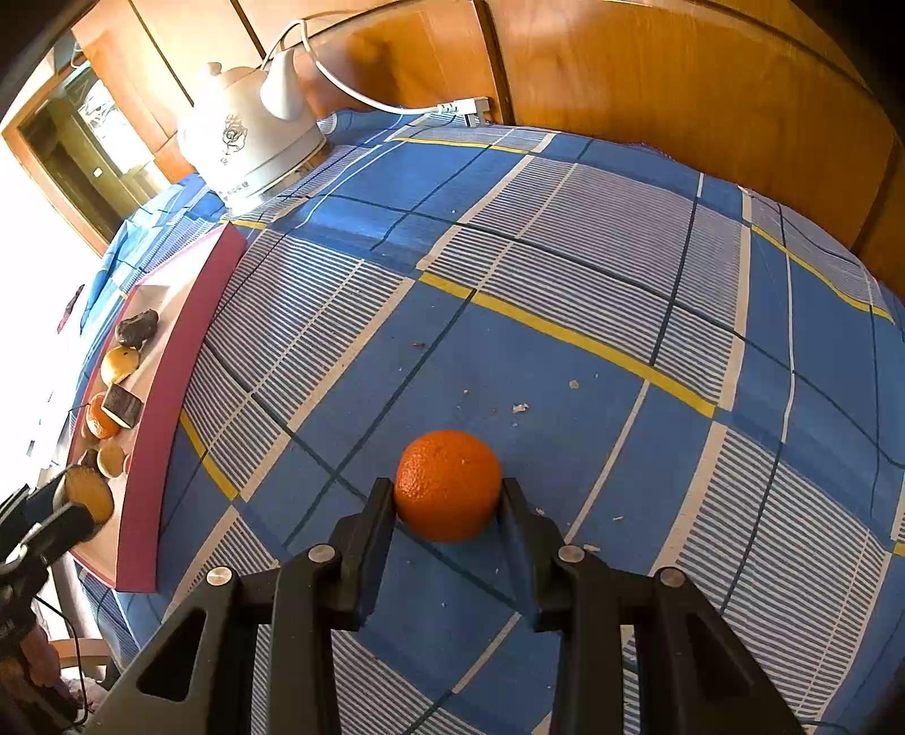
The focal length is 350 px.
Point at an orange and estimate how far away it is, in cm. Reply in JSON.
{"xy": [447, 475], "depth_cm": 10.4}
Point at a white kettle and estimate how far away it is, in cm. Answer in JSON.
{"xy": [249, 128], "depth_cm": 22.8}
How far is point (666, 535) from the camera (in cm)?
10.5
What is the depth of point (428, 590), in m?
0.118
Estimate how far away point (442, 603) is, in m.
0.114
